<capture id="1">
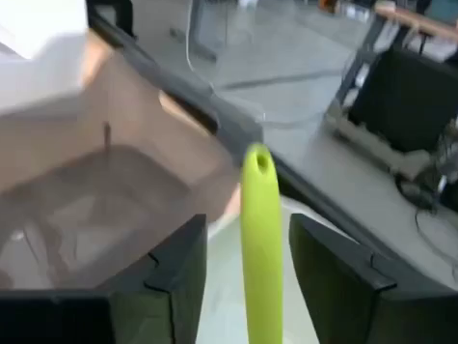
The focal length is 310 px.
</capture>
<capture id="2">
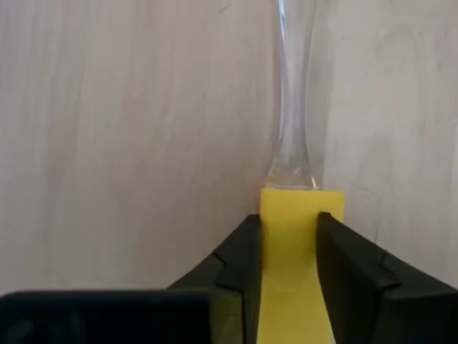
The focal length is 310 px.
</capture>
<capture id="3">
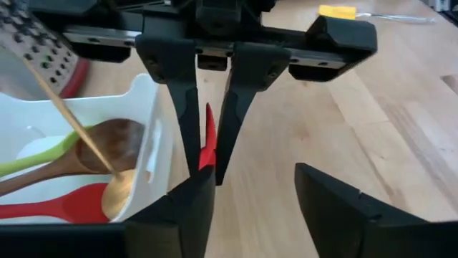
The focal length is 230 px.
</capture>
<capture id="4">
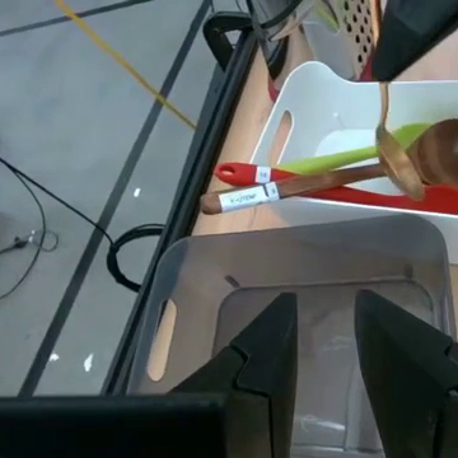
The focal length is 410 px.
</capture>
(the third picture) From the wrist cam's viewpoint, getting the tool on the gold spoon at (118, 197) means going down.
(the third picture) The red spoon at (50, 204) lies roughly 17.0 centimetres from the fingertips.
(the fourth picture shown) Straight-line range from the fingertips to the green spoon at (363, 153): 23.0 centimetres.
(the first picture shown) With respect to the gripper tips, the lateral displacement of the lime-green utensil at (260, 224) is 0.7 centimetres to the right.
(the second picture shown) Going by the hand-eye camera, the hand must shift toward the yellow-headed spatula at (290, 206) up.
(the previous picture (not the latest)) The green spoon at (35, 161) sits 20.1 centimetres from the camera.
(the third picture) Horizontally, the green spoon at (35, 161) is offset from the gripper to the left.
